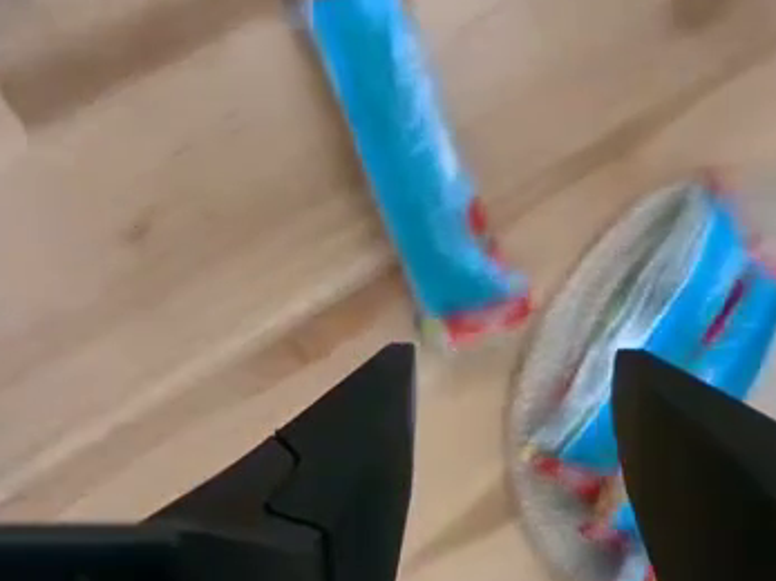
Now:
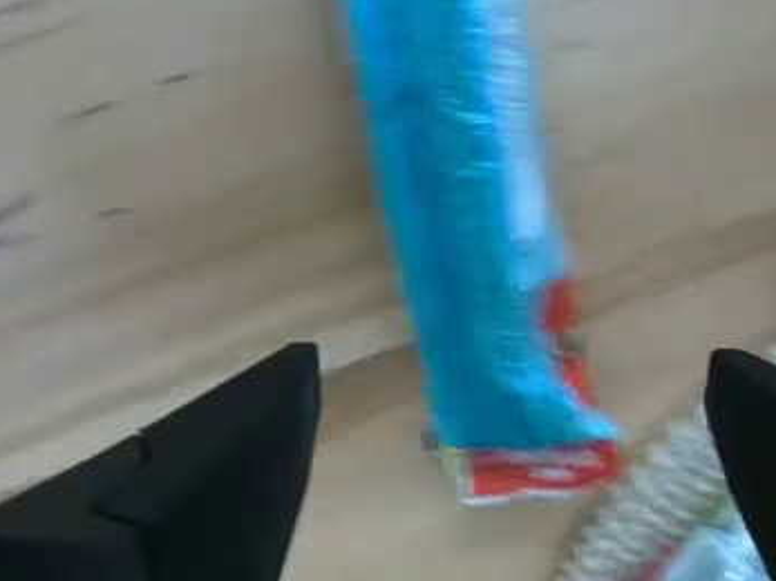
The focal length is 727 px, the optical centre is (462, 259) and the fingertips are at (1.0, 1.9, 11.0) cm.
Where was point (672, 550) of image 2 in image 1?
[577, 366]
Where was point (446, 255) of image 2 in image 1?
[408, 198]
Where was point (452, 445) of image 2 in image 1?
[435, 317]
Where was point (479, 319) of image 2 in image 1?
[434, 231]
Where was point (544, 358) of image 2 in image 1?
[476, 247]
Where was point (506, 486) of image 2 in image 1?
[472, 338]
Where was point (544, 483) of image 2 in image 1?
[493, 329]
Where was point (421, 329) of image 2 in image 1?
[400, 247]
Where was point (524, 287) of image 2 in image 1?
[455, 208]
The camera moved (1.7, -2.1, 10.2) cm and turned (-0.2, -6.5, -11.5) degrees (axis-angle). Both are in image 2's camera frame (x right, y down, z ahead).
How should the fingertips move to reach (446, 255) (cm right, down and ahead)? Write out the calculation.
Match in image 1: (408, 198)
Lens distortion: small
With the camera's turn undone = (408, 198) rotated by (0.2, 6.5, 11.5) degrees = (504, 194)
Parallax in y = 194 − 255 = -61 px
Pixels from centre = 194 − 259 = -65 px
Depth = (focal length × move down − pixels from centre × move ahead) ÷ parallax = (727 × (-2.1) − (-65) × 10.2) ÷ (-61) = (-1526.7 − (-663)) ÷ (-61) = -863.7 ÷ (-61) = 14.2 cm
Right of the camera = (x − centre x) × depth ÷ focal length = (446 − 462) × 14.2 ÷ 727 = -0.3 cm
Down from the camera = (y − centre y) × depth ÷ focal length = (255 − 259) × 14.2 ÷ 727 = -0.1 cm
Offset = (right, down, depth) − fingertips = (-0.3, -0.1, 14.2) − (1.0, 1.9, 11.0) = (-1.3, -2.0, 3.2) cm
Between the fingers? no
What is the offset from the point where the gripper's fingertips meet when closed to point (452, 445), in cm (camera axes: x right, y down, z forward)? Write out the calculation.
Match in image 1: (435, 317)
Lens distortion: small
With the camera's turn undone = (435, 317) rotated by (0.2, 6.5, 11.5) degrees = (506, 316)
Parallax in y = 316 − 445 = -129 px
Pixels from centre = 316 − 259 = 57 px
Depth = (focal length × move down − pixels from centre × move ahead) ÷ parallax = (727 × (-2.1) − 57 × 10.2) ÷ (-129) = (-1526.7 − 581.4) ÷ (-129) = -2108.1 ÷ (-129) = 16.3 cm
Right of the camera = (x − centre x) × depth ÷ focal length = (452 − 462) × 16.3 ÷ 727 = -0.2 cm
Down from the camera = (y − centre y) × depth ÷ focal length = (445 − 259) × 16.3 ÷ 727 = 4.2 cm
Offset = (right, down, depth) − fingertips = (-0.2, 4.2, 16.3) − (1.0, 1.9, 11.0) = (-1.2, 2.3, 5.3) cm
Between the fingers? no
